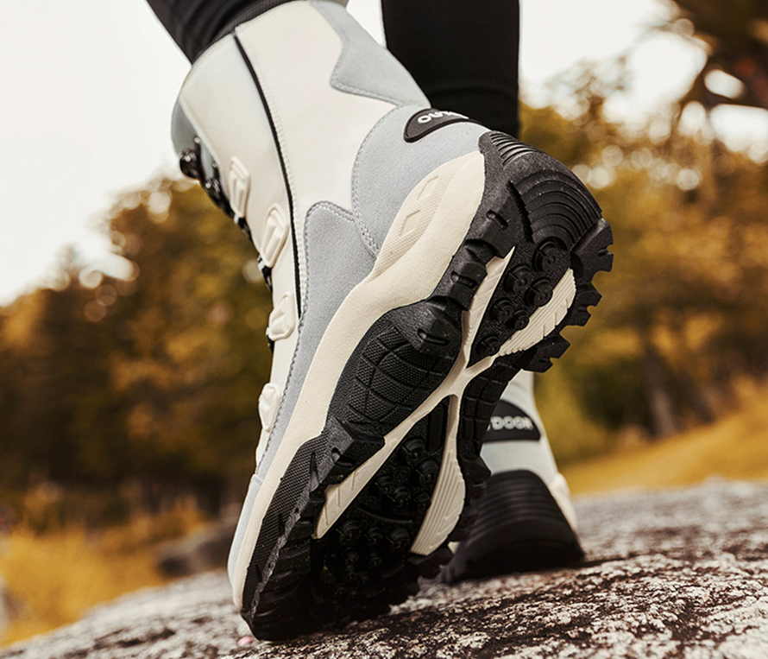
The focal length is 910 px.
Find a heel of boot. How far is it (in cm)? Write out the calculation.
Pixel: (515, 530)
Endpoints: (443, 573), (558, 506)
Size in the image = √((558 - 443)² + (573 - 506)²) = 133 px
Real size ≈ 7.7 cm
Distance from the camera = focal length × real size / size in the image = 910 × 7.7 / 133 = 52.7 cm
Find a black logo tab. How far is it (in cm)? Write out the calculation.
Pixel: (431, 123)
Endpoints: (406, 129), (475, 121)
Size in the image = √((475 - 406)² + (129 - 121)²) = 69 px
Real size ≈ 3.3 cm
Distance from the camera = focal length × real size / size in the image = 910 × 3.3 / 69 = 43.5 cm
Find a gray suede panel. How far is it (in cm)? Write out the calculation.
Pixel: (361, 233)
Endpoints: (257, 477), (418, 109)
Size in the image = √((418 - 257)² + (477 - 109)²) = 402 px
Real size ≈ 19.1 cm
Distance from the camera = focal length × real size / size in the image = 910 × 19.1 / 402 = 43.2 cm
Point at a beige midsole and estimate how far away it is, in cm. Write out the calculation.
Pixel: (370, 300)
Endpoints: (232, 590), (474, 151)
Size in the image = √((474 - 232)² + (590 - 151)²) = 501 px
Real size ≈ 22.1 cm
Distance from the camera = focal length × real size / size in the image = 910 × 22.1 / 501 = 40.1 cm
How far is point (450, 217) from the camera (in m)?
0.389
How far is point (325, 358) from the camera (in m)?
0.424
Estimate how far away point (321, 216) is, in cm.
45.0
